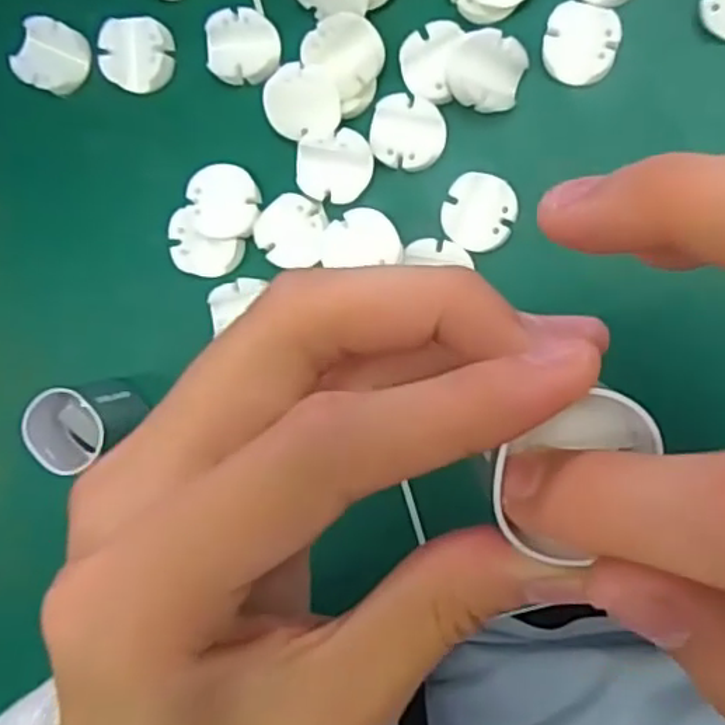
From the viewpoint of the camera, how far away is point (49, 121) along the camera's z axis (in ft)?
1.048

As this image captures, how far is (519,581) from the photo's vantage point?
13.4cm

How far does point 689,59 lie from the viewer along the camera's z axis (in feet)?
0.857

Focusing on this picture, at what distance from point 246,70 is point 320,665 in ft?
0.743

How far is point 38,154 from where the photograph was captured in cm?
32.4

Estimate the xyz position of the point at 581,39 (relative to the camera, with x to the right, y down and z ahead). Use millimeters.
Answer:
(76, -112, 262)

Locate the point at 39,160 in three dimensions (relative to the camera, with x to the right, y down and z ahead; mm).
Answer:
(-128, -82, 325)

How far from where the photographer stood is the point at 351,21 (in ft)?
0.881

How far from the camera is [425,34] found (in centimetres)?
27.5

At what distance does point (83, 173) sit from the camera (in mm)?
321

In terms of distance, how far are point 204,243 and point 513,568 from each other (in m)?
0.206

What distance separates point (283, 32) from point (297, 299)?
0.198 meters

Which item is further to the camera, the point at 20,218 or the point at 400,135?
the point at 20,218

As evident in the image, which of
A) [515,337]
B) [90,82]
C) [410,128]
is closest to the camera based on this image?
[515,337]

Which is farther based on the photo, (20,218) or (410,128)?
(20,218)

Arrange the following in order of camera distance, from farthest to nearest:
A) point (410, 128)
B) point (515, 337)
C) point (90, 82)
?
point (90, 82)
point (410, 128)
point (515, 337)

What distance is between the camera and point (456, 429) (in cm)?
11.5

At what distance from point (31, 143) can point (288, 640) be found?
10.19 inches

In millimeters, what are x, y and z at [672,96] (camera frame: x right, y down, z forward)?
(111, -95, 265)

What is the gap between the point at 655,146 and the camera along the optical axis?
0.269 meters

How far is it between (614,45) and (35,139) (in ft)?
0.742

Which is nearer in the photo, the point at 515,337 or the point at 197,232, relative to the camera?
the point at 515,337
